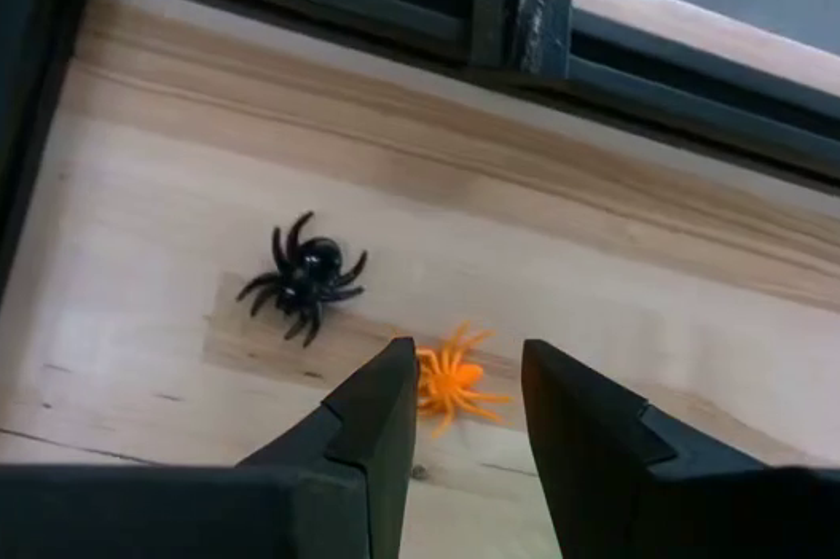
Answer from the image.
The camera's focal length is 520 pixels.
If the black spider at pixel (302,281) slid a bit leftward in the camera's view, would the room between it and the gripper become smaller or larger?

Larger

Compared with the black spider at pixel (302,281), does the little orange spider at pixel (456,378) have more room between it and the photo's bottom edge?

No

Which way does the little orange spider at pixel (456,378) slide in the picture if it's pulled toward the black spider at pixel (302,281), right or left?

Left

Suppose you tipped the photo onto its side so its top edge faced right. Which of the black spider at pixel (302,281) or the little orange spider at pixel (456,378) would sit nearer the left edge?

The little orange spider

